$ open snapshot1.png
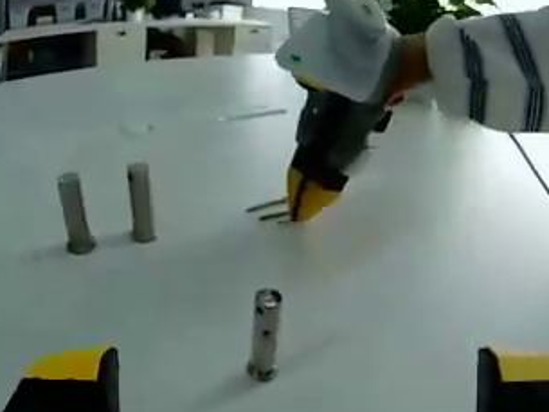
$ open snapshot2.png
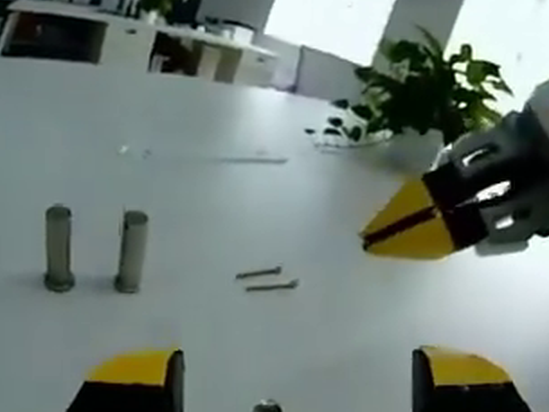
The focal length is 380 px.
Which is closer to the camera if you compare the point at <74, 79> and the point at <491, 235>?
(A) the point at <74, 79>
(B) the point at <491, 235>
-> (B)
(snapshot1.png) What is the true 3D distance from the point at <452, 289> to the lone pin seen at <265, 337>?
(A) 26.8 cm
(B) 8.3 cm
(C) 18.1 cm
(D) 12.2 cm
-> (C)
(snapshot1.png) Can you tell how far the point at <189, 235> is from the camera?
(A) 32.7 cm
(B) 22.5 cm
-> (A)
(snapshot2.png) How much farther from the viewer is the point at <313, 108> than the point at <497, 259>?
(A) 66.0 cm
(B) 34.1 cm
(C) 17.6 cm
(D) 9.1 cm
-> (A)
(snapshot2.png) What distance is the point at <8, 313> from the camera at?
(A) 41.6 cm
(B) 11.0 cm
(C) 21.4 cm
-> (C)
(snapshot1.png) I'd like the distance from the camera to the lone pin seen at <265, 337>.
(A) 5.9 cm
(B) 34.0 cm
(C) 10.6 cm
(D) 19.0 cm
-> (D)
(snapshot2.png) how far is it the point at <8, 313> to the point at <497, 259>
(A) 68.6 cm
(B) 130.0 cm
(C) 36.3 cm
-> (A)
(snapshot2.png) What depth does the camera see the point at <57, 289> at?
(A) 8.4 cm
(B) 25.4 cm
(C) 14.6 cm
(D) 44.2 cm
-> (B)
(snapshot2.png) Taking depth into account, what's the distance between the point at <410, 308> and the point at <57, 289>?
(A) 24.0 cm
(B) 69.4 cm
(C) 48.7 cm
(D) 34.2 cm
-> (D)
